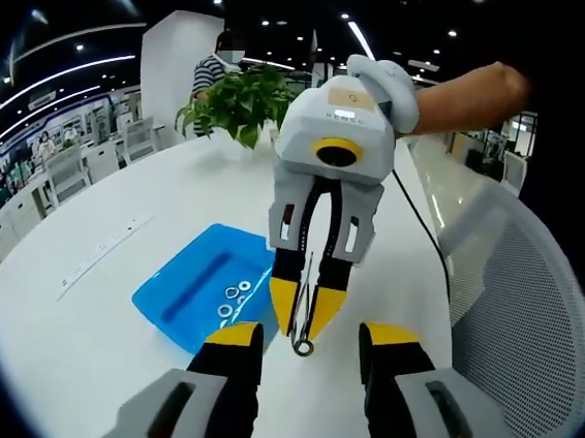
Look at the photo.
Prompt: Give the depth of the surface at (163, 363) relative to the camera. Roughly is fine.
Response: about 17 cm

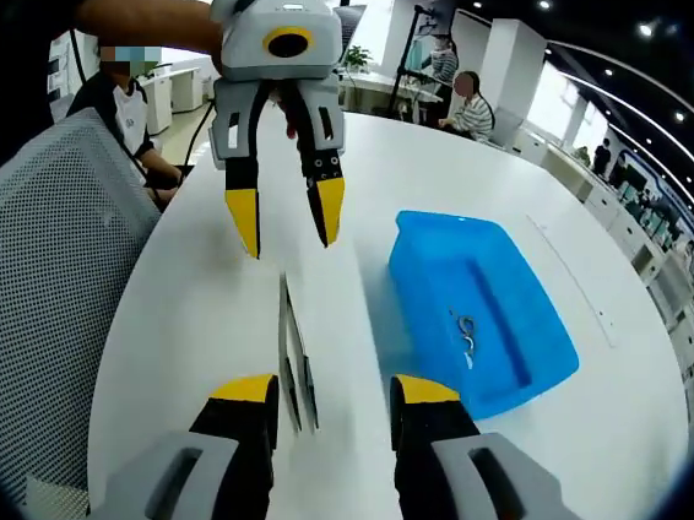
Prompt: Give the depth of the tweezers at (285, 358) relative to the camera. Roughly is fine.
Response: about 16 cm

